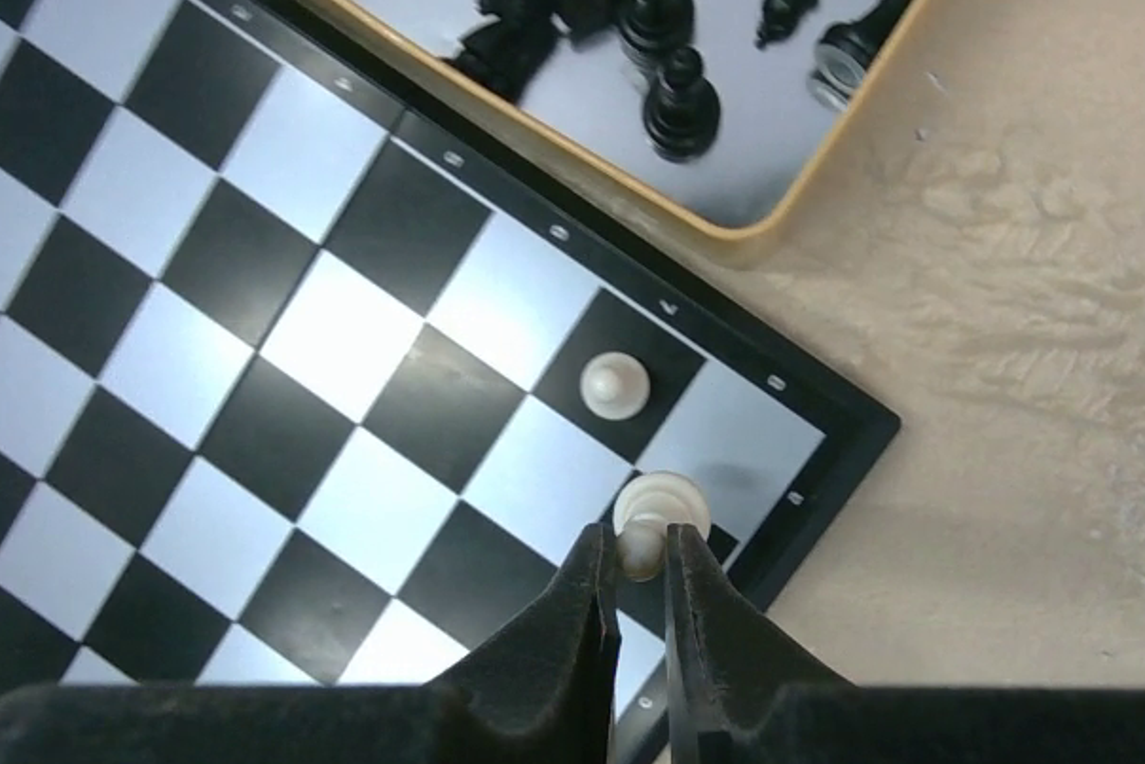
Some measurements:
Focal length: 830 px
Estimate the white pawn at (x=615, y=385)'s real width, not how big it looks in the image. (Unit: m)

0.016 meters

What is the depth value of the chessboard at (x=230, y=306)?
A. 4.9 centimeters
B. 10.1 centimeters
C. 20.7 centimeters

C

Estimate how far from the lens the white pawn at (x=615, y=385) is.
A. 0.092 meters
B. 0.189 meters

B

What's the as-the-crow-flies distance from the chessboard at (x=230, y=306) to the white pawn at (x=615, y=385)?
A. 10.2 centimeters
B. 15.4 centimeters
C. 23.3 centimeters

A

